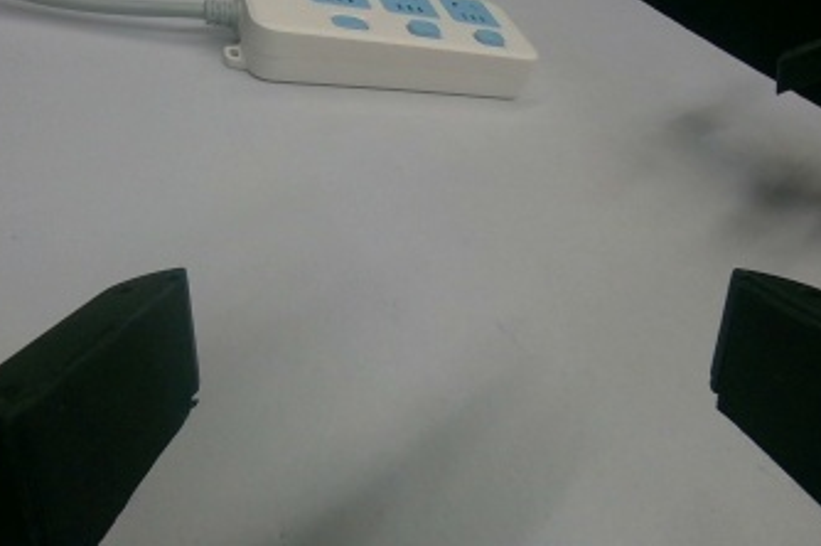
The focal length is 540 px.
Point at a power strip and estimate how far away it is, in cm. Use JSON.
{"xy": [335, 30], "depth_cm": 26.0}
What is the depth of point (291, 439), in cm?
15.6
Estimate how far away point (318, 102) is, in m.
0.267
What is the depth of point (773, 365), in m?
0.077
